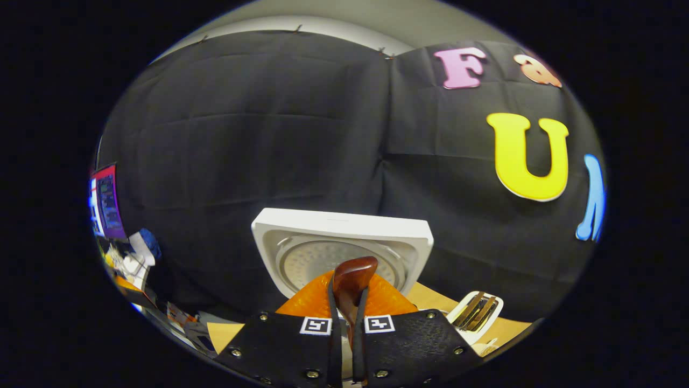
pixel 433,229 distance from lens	64 centimeters
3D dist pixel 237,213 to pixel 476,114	117 centimeters
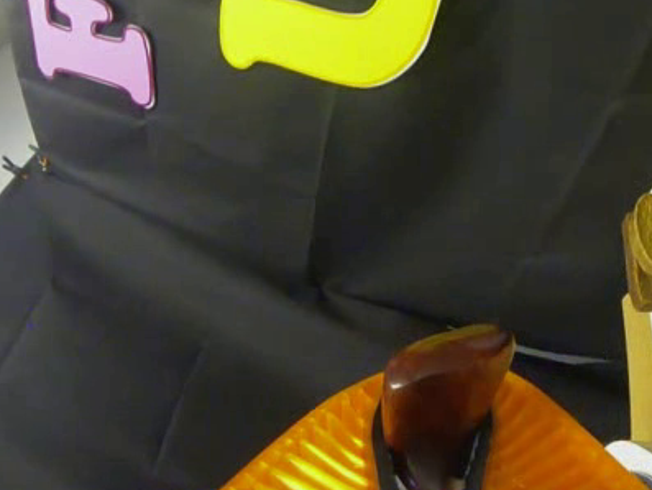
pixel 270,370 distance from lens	121 centimeters
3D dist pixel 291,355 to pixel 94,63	80 centimeters
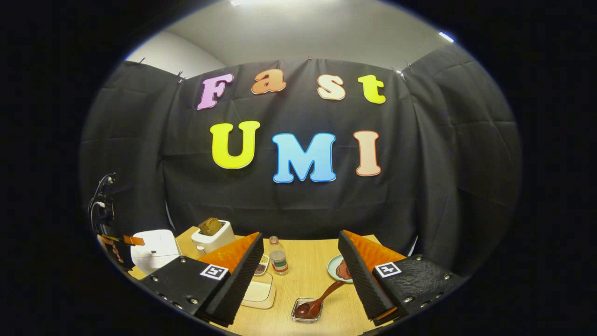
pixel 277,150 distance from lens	87 centimeters
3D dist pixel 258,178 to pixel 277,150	22 centimeters
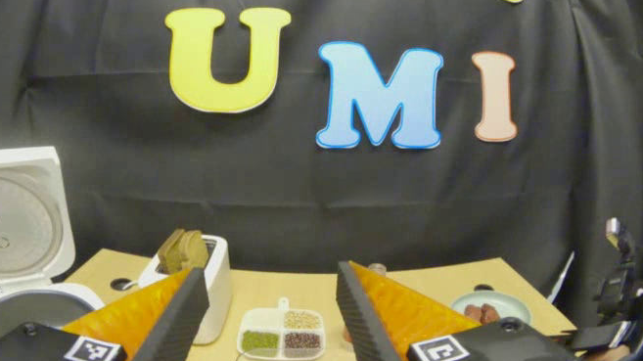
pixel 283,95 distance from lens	84 centimeters
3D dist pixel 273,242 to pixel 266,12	80 centimeters
